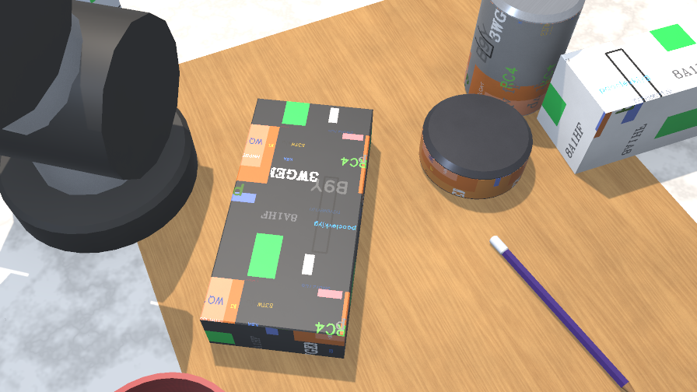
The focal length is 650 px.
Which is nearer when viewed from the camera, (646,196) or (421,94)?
(646,196)

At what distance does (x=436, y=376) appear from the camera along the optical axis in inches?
16.95

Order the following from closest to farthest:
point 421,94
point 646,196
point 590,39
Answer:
point 646,196, point 421,94, point 590,39

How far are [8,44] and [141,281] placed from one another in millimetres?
223

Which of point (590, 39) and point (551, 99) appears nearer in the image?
point (551, 99)

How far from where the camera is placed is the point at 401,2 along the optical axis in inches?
25.12

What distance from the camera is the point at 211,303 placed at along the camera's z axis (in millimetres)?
414

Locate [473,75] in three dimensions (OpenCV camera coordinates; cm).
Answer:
(10.4, -10.0, 54.5)

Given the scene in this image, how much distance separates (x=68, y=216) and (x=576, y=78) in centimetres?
37.8

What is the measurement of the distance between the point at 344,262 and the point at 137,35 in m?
0.19

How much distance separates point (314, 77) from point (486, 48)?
155mm

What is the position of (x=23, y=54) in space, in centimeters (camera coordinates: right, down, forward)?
(-14.7, -6.4, 29.5)

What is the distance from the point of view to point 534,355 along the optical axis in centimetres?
43.9

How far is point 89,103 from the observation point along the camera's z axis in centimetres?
37.3

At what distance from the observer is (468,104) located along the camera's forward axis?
51.8 centimetres

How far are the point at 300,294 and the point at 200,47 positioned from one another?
11.41 inches

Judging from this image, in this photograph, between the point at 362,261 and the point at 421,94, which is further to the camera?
the point at 421,94

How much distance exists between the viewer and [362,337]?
445mm

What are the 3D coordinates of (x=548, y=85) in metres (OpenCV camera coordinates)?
(0.163, -0.090, 0.534)

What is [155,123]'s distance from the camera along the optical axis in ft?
1.47

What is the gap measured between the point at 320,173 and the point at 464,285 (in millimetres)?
130

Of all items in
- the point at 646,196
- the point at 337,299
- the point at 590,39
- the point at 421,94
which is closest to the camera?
the point at 337,299

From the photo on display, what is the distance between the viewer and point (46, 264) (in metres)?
0.47
